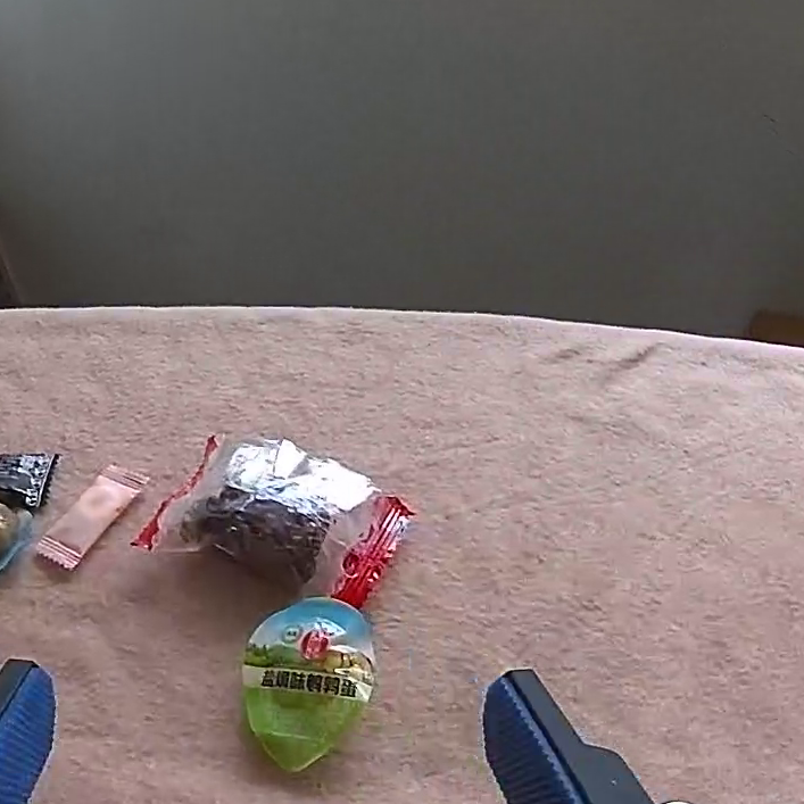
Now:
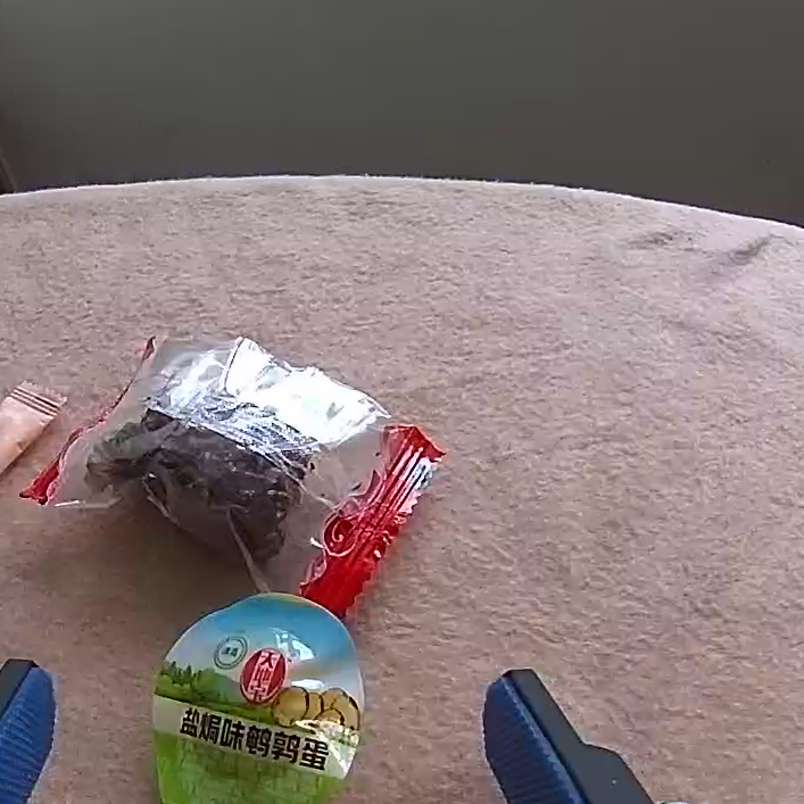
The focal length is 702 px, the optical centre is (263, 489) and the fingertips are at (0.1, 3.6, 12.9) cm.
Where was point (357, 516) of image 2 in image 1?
[362, 553]
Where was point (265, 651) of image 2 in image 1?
[314, 631]
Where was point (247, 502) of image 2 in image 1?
[297, 544]
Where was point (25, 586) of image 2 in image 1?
[133, 606]
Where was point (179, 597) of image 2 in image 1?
[249, 607]
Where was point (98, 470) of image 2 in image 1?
[189, 526]
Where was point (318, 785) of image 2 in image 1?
[352, 707]
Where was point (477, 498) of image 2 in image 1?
[436, 541]
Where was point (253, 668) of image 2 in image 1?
[308, 641]
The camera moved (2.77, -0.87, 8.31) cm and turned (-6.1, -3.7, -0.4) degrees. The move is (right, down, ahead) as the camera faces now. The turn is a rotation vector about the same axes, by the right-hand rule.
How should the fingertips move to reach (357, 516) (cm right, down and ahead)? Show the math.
In image 1: (362, 553)
Lens distortion: small
Corrected for the turn = (362, 553) rotated by (6.1, 3.7, 0.4) degrees = (408, 479)
Shift in x = 408 − 357 = 51 px
Pixels from centre = 408 − 263 = 145 px
Depth = (focal length × move right − pixels from centre × move ahead) ÷ shift = (702 × 2.77 − 145 × 8.31) ÷ 51 = (1944.54 − 1204.95) ÷ 51 = 739.59 ÷ 51 = 14.5 cm
Right of the camera = (x − centre x) × depth ÷ focal length = (357 − 263) × 14.5 ÷ 702 = 1.9 cm
Down from the camera = (y − centre y) × depth ÷ focal length = (516 − 489) × 14.5 ÷ 702 = 0.6 cm
Offset = (right, down, depth) − fingertips = (1.9, 0.6, 14.5) − (0.1, 3.6, 12.9) = (1.8, -3.0, 1.6) cm
Is that point where the fingertips would close? no
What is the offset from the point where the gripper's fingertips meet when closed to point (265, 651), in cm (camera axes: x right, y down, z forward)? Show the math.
In image 1: (314, 631)
Lens distortion: small
Corrected for the turn = (314, 631) rotated by (6.1, 3.7, 0.4) degrees = (358, 556)
Shift in y = 556 − 651 = -95 px
Pixels from centre = 556 − 489 = 67 px
Depth = (focal length × move down − pixels from centre × move ahead) ÷ shift = (702 × (-0.87) − 67 × 8.31) ÷ (-95) = (-610.74 − 556.77) ÷ (-95) = -1167.51 ÷ (-95) = 12.3 cm
Right of the camera = (x − centre x) × depth ÷ focal length = (265 − 263) × 12.3 ÷ 702 = 0.0 cm
Down from the camera = (y − centre y) × depth ÷ focal length = (651 − 489) × 12.3 ÷ 702 = 2.8 cm
Offset = (right, down, depth) − fingertips = (0.0, 2.8, 12.3) − (0.1, 3.6, 12.9) = (-0.1, -0.8, -0.6) cm
Is that point where the fingertips would close? yes
